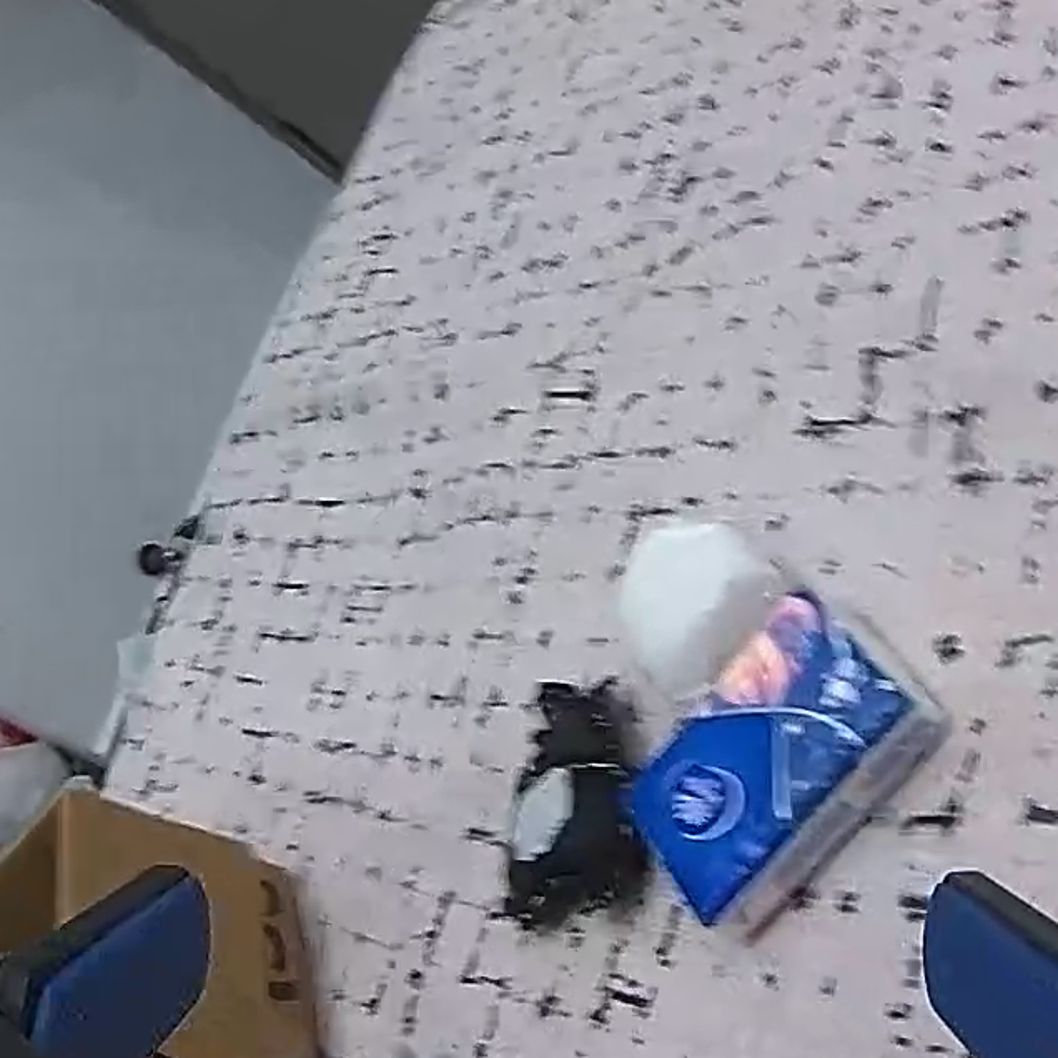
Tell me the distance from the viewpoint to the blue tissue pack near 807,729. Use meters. Approximately 0.267 meters.
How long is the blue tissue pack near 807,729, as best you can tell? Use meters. It comes to about 0.070 meters.
